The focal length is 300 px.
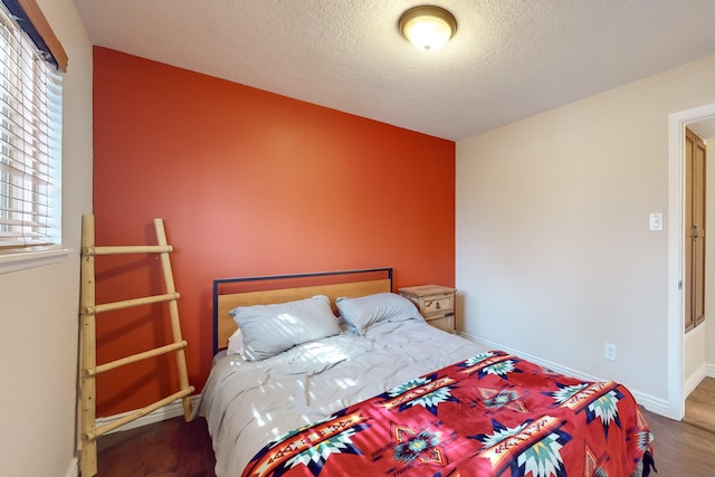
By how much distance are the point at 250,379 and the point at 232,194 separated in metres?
1.34

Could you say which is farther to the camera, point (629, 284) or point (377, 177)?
point (377, 177)

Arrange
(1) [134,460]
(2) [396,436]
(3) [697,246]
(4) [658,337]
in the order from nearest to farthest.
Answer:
(2) [396,436] < (1) [134,460] < (4) [658,337] < (3) [697,246]

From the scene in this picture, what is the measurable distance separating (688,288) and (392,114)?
2894 millimetres

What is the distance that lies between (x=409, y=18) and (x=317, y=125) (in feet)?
4.19

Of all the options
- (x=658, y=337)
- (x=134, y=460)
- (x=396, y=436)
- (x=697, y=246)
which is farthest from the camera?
(x=697, y=246)

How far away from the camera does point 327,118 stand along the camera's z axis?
2.73 meters

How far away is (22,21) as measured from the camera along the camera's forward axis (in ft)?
3.49

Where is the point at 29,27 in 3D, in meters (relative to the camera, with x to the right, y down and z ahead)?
(-1.19, -0.76, 1.09)

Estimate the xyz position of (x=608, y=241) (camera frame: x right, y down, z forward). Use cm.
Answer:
(201, 3, 240)

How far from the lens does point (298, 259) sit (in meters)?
2.60

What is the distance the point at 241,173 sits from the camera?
2328 millimetres

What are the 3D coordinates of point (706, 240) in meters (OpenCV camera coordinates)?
(3.22, 0.02, 2.77)

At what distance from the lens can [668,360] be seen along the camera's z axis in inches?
83.2

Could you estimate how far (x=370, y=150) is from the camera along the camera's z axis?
301cm

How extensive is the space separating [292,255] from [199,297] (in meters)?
0.76

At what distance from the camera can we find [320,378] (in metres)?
1.64

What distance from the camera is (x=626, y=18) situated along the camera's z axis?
1586 millimetres

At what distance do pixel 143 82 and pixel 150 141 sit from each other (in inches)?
15.3

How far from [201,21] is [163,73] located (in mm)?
632

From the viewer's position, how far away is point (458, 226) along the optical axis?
3.62 metres

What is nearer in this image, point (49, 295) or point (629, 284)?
point (49, 295)
